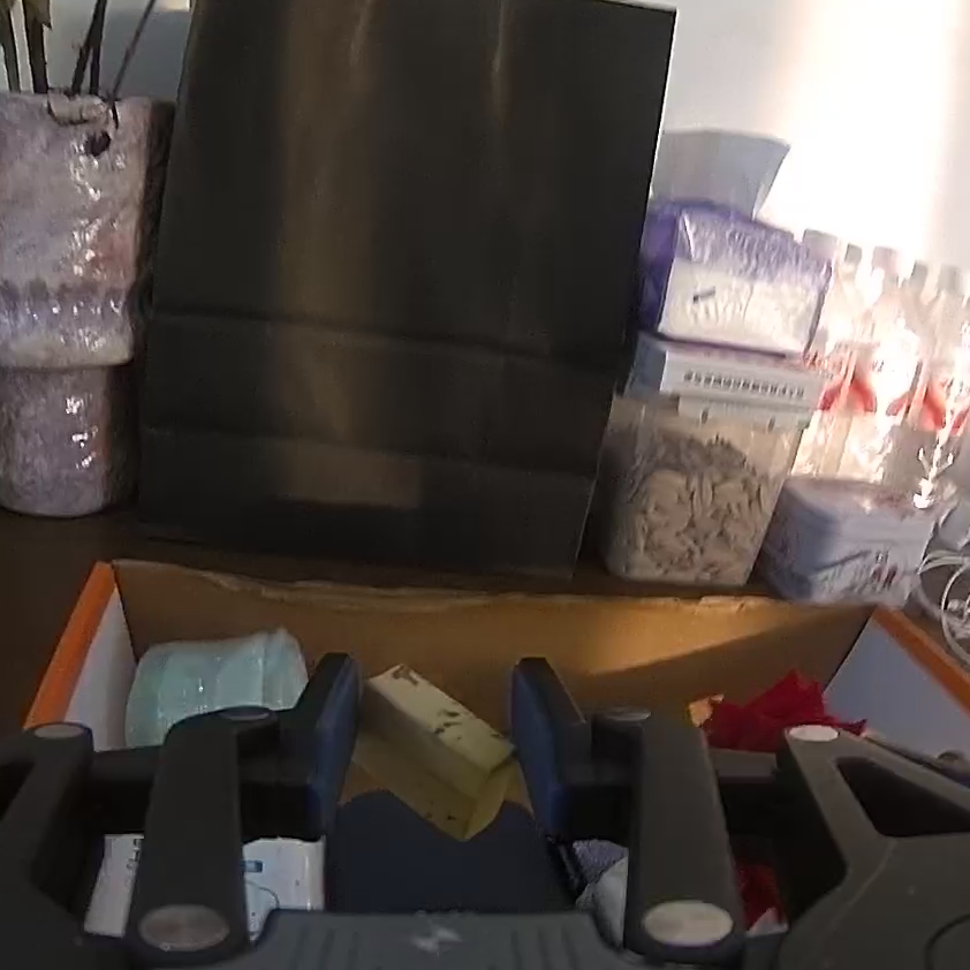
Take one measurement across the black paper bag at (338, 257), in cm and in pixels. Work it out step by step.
Real size ≈ 24.9 cm
Edge pixels: (160, 230), (631, 302)
Apparent size = √((631 − 160)² + (302 − 230)²) = 476 px
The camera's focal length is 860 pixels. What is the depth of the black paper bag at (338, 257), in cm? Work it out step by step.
Depth = focal length × real size / apparent size = 860 × 24.9 / 476 = 45.0 cm
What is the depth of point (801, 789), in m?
0.081
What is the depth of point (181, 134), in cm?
40.4
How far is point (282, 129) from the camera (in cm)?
41.3
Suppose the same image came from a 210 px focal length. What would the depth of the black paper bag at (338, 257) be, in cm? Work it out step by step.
Depth = focal length × real size / apparent size = 210 × 24.9 / 476 = 11.0 cm
